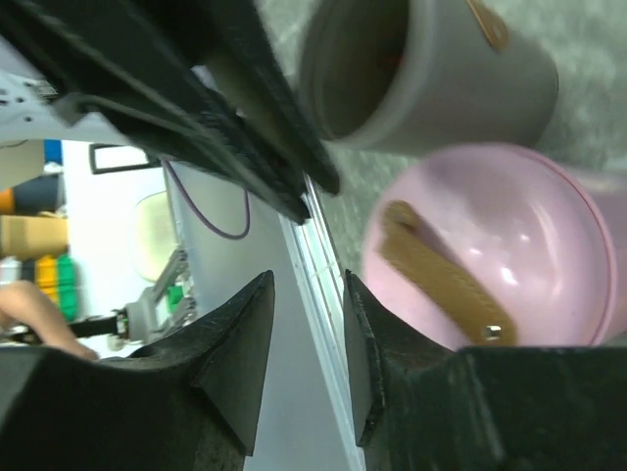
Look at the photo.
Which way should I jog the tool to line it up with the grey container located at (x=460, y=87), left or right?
right
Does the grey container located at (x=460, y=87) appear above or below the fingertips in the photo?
above
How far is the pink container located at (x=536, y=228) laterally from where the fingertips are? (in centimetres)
right by 8.0
